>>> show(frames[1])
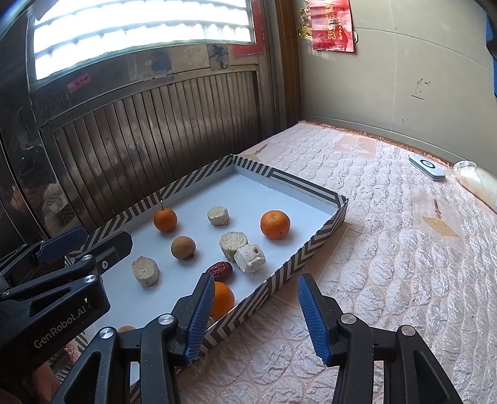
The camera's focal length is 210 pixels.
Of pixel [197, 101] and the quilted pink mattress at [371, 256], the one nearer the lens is the quilted pink mattress at [371, 256].
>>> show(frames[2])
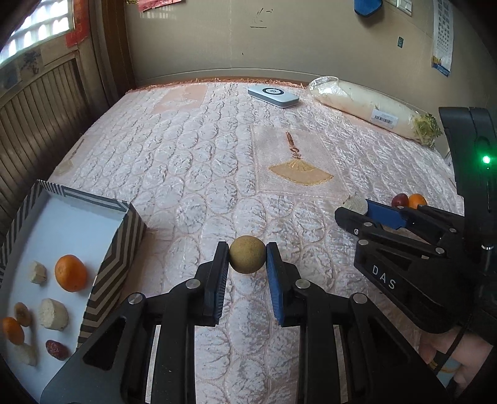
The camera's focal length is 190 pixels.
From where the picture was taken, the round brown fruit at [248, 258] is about 110 millimeters away.
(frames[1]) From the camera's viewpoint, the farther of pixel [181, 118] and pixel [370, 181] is pixel [181, 118].
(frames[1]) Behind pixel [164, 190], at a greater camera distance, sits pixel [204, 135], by 221 millimeters.
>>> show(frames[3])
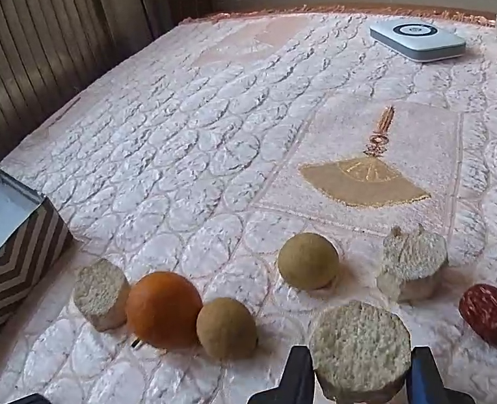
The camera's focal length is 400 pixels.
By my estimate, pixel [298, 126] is 272 millimeters from the camera.
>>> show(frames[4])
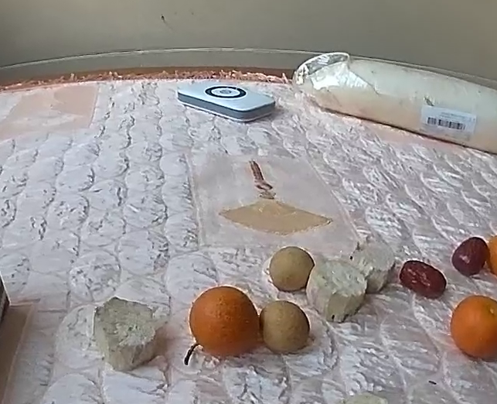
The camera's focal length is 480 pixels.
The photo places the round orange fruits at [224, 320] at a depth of 203 millimeters.
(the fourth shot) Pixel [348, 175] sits 394 millimeters from the camera.
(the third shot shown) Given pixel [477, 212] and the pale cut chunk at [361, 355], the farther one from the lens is pixel [477, 212].
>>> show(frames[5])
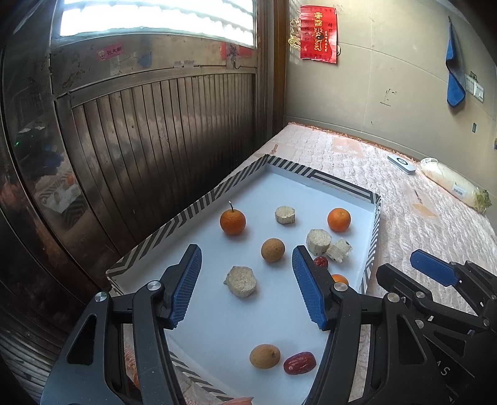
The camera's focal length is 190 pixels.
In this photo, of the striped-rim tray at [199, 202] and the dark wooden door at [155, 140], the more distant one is the dark wooden door.
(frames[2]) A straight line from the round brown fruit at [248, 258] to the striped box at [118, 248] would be 97 millimeters long.
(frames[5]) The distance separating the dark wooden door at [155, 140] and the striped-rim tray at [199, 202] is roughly 166 millimeters.
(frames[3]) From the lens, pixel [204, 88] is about 370 millimeters away.
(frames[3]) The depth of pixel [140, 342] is 172 millimeters.
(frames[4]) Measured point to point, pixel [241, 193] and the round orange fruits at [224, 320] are 157 millimeters apart.
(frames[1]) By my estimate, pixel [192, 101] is 461 millimeters from the camera.
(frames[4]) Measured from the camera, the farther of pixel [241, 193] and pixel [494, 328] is pixel [241, 193].
